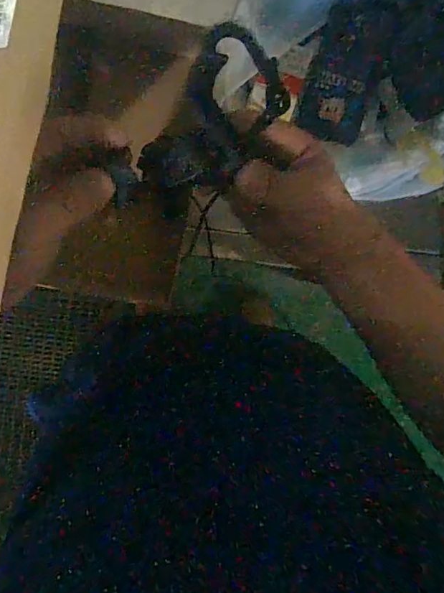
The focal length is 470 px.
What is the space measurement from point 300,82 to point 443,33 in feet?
0.57

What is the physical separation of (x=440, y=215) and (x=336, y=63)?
234mm

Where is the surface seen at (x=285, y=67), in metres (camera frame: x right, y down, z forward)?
(0.077, -0.287, 0.550)

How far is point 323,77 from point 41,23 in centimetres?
42.4

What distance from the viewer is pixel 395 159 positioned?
588 mm

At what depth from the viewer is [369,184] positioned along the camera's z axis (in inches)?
23.28

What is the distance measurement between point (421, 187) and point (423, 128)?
0.07m

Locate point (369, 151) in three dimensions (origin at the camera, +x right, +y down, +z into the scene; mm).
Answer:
(183, -188, 588)

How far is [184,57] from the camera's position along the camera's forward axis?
382mm

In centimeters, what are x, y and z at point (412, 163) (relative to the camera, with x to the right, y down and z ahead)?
(23.5, -17.3, 59.1)

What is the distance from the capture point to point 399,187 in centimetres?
60.0

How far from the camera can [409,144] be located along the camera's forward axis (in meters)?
0.58

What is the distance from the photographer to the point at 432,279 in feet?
2.05

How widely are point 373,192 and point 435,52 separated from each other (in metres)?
0.18

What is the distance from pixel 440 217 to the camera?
61.7 centimetres

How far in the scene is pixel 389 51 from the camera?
0.55 meters

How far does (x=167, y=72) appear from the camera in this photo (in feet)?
1.25
